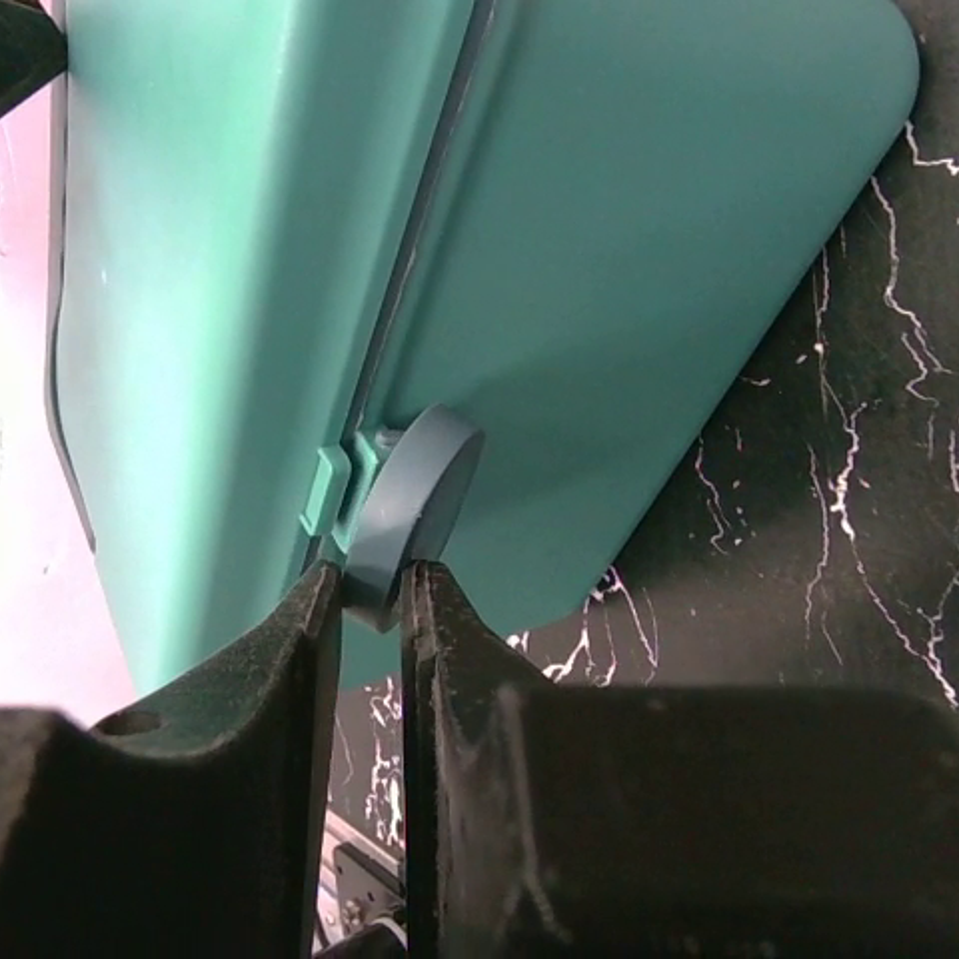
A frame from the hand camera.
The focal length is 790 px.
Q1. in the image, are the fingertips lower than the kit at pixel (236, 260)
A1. yes

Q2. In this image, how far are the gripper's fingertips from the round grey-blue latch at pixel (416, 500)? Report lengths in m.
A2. 0.018

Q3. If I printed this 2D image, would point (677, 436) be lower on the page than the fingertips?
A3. no

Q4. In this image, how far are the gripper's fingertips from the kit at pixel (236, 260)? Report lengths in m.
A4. 0.062

